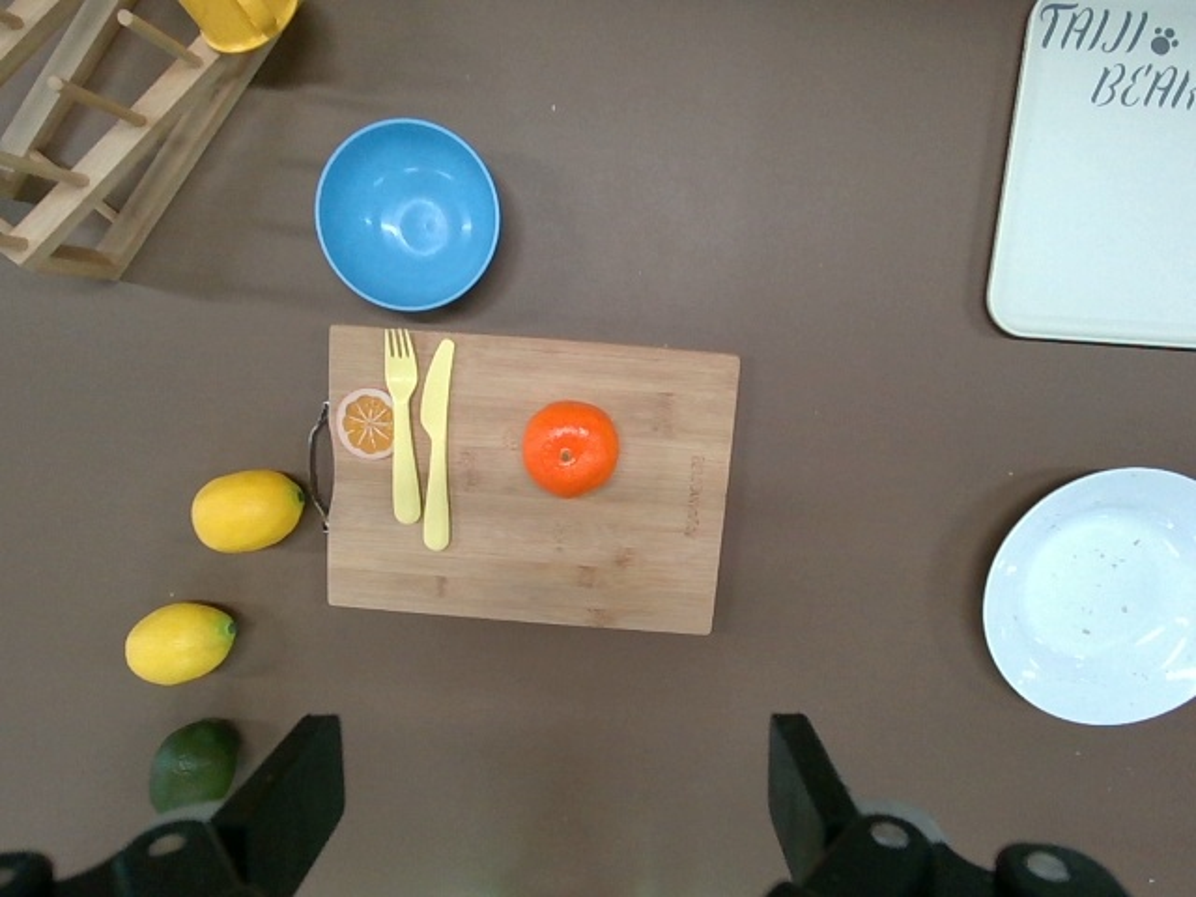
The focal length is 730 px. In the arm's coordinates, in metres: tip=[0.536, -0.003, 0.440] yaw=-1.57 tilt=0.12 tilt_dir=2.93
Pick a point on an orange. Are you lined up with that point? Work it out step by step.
Orange: at (570, 438)
Where the gripper would land: (602, 434)
Offset right in the image ≈ -0.024 m
Offset up in the image ≈ -0.001 m
Image right, in the arm's axes = (cos(yaw), sin(yaw)) = (cos(-1.57), sin(-1.57)) = (0.001, -1.000)
Image up, in the arm's axes = (-sin(yaw), cos(yaw)) = (1.000, 0.001)
Move = offset right × image right + offset up × image up = -0.024 × (0.001, -1.000) + (-0.001) × (1.000, 0.001) = (-0.001, 0.024) m
Goal = tip + move = (0.536, -0.003) + (-0.001, 0.024) = (0.535, 0.021) m
Length of the move = √((-0.001)² + 0.024²) = 0.024 m
Lined up (within 0.02 m)? 0.024 ≥ 0.02, so no
